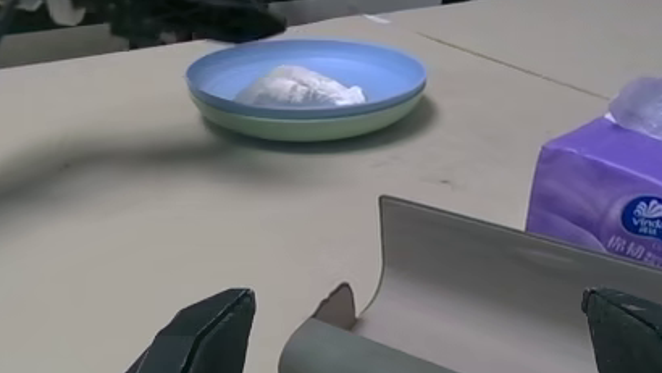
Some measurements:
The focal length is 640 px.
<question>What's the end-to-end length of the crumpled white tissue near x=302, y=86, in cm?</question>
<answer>around 7.9 centimeters</answer>
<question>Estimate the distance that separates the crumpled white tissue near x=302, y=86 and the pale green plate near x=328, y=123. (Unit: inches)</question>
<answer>around 1.4 inches</answer>
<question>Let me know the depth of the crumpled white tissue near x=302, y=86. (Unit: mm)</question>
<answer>around 447 millimeters</answer>
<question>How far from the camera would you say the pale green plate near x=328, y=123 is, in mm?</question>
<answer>around 438 millimeters</answer>
